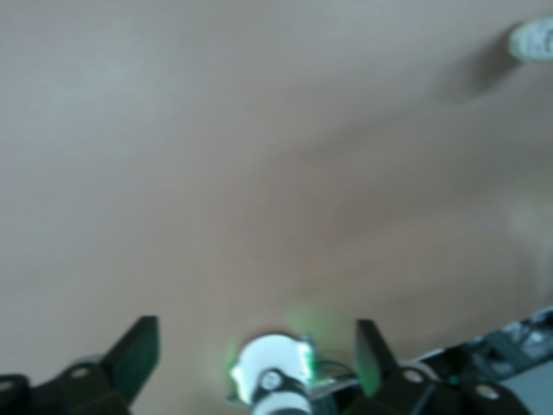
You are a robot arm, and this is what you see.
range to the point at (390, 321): 32 in.
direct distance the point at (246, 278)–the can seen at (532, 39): 26 in.
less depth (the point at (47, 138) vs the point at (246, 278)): The point at (47, 138).
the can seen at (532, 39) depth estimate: 22 in.
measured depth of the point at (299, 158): 25 in.
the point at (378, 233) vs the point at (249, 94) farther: The point at (378, 233).
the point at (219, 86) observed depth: 22 in.
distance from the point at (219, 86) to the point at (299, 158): 7 in.
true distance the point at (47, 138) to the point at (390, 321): 32 in.
